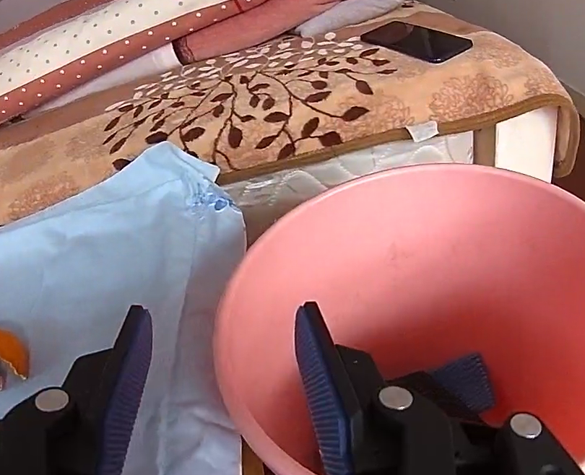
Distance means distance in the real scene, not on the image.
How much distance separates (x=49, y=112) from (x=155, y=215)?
40.7 centimetres

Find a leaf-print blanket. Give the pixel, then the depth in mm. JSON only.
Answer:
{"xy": [230, 105], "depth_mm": 482}

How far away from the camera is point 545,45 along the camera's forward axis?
52.79 inches

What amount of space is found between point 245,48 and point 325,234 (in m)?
0.460

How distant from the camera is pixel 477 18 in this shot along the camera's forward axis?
5.769 ft

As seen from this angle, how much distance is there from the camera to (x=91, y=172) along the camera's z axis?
45.7cm

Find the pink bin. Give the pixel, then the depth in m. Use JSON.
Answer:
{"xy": [440, 293], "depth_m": 0.331}

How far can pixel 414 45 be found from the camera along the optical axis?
1.625 feet

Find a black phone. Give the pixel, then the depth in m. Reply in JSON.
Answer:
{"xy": [418, 42], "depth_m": 0.502}

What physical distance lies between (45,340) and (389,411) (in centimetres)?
26.9

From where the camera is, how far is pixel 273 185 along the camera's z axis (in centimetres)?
48.3

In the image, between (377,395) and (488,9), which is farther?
(488,9)

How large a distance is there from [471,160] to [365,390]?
49.1 centimetres

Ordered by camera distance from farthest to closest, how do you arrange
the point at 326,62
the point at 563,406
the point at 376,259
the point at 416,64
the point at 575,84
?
the point at 575,84 > the point at 326,62 > the point at 416,64 > the point at 376,259 > the point at 563,406

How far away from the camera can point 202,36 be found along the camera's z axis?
1.996ft

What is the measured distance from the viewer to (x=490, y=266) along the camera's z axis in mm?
295

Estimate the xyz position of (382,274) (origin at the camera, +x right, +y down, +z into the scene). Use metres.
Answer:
(0.067, 0.028, 0.324)

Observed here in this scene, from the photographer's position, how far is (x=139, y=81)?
2.017 ft

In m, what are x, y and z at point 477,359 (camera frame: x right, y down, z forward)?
(0.158, 0.103, 0.344)

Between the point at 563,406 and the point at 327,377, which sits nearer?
the point at 327,377
